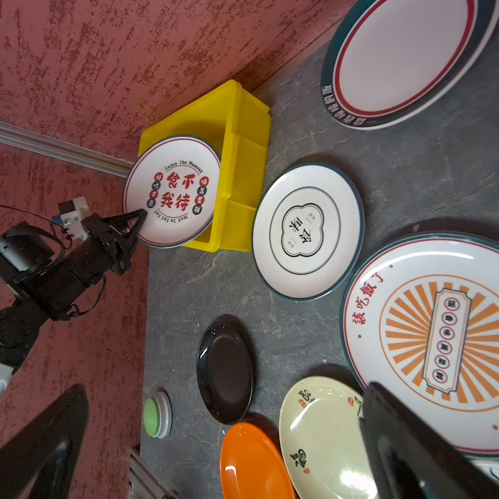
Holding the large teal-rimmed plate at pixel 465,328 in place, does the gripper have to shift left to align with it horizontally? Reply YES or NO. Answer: NO
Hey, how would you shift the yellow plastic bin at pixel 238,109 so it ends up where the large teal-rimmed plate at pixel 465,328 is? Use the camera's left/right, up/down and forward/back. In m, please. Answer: 0.196m to the right, 0.258m down, 0.164m back
